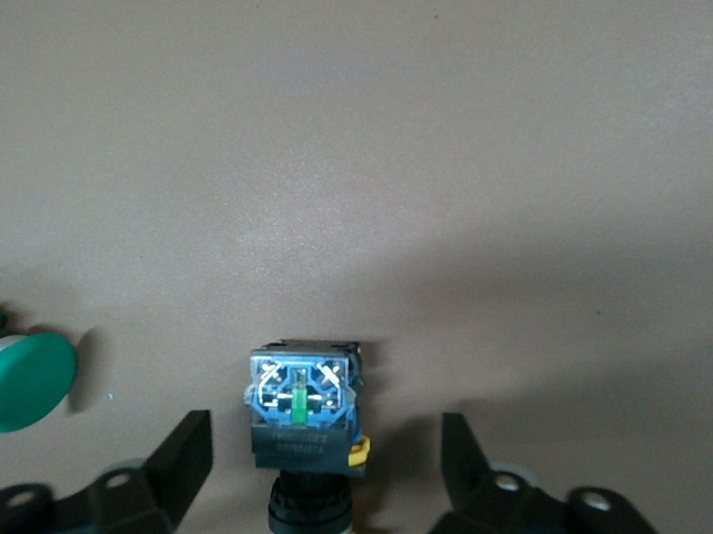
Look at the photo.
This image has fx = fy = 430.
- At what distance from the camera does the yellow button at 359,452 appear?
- 14.3 cm
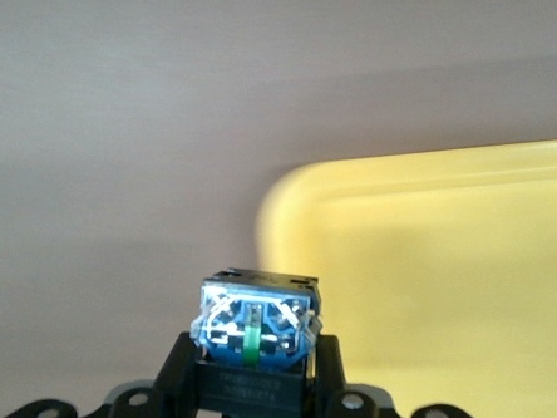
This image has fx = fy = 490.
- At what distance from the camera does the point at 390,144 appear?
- 26.3 cm
